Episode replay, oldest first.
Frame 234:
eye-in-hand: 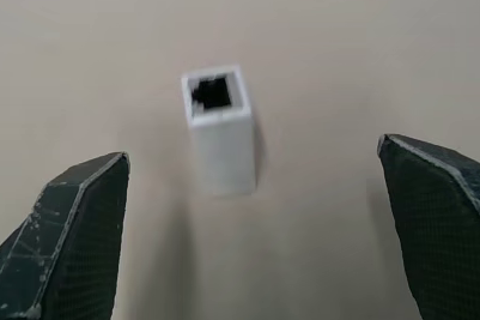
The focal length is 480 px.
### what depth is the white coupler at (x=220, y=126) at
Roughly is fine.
11 cm.

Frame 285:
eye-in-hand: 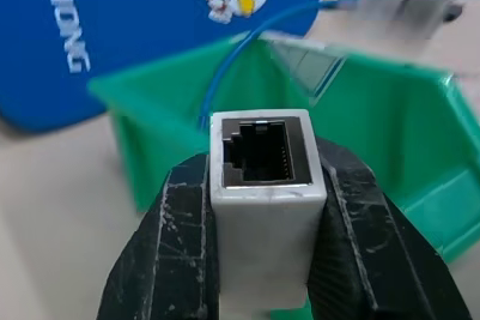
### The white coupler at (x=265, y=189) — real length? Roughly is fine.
4 cm.

